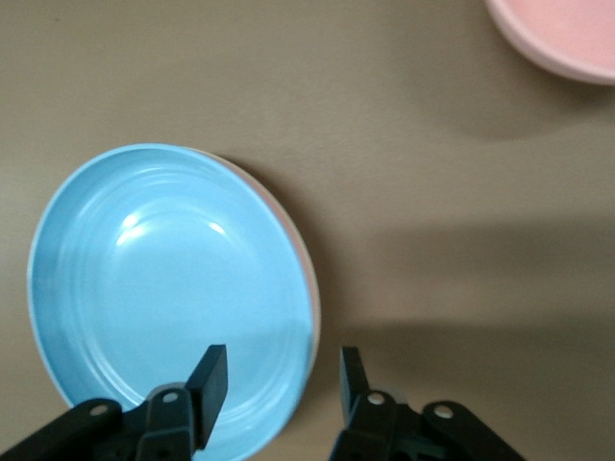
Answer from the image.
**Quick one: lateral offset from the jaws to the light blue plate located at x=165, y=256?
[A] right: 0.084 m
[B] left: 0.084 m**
B

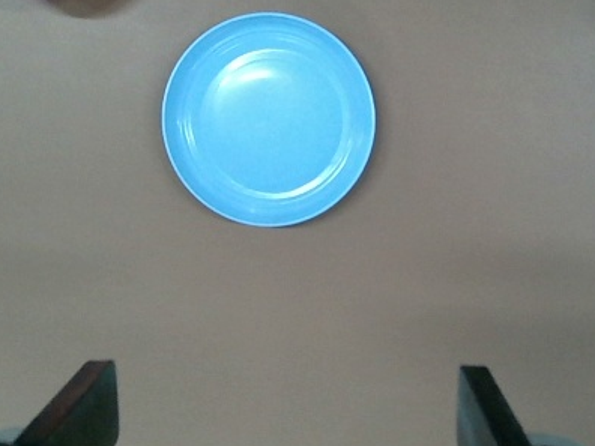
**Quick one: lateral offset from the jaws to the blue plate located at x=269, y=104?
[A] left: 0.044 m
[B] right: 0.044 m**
A

